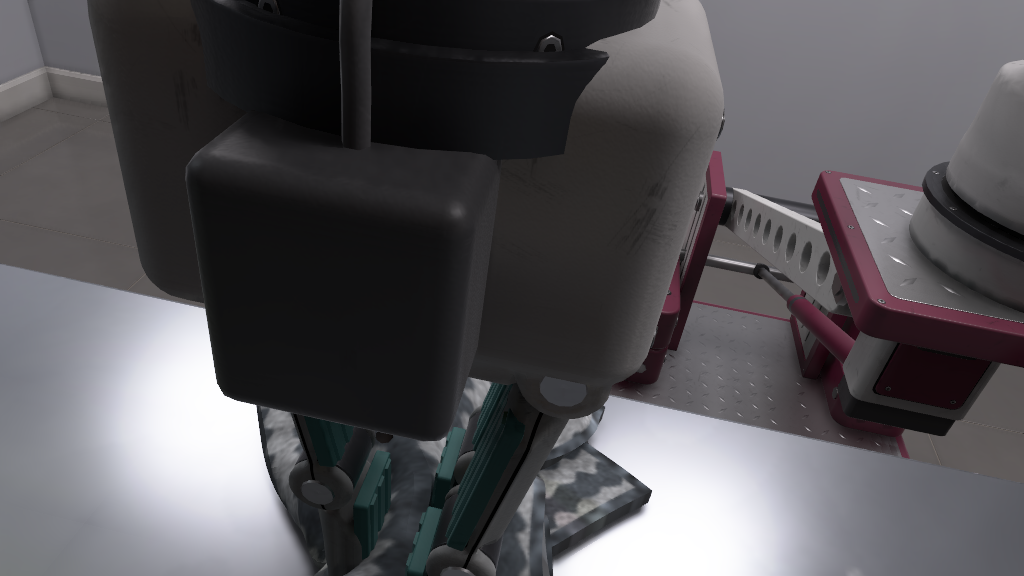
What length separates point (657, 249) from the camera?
0.096 m

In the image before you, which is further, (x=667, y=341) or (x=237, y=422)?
(x=667, y=341)

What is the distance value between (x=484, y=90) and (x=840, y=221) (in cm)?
53.4

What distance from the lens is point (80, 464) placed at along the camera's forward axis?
23.6cm

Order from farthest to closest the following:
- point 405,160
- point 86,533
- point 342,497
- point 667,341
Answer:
point 667,341 > point 86,533 > point 342,497 > point 405,160

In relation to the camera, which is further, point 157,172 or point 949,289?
point 949,289

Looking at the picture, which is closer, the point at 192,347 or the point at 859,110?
the point at 192,347

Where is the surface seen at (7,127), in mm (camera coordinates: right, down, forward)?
(-1543, -491, 2191)

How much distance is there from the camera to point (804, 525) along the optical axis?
0.820 ft

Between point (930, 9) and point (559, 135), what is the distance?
83.08 inches

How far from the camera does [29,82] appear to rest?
2288 mm

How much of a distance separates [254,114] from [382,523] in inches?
4.96

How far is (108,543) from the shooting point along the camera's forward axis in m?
0.214

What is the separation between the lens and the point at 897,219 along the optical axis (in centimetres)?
55.9

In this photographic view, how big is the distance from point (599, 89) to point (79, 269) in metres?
1.888

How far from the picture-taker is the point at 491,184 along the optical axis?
0.273 ft

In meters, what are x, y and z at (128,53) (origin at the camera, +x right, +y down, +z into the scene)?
(-0.049, -0.030, 0.091)

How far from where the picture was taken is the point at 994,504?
26.8 cm

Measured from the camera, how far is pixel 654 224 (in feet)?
0.305

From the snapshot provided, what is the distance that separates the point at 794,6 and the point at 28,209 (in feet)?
6.704

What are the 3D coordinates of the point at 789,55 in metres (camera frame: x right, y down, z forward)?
(0.741, -0.621, 1.913)

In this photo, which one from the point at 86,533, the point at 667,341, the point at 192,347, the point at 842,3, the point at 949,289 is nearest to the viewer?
the point at 86,533

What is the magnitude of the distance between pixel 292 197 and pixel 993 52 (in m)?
2.224
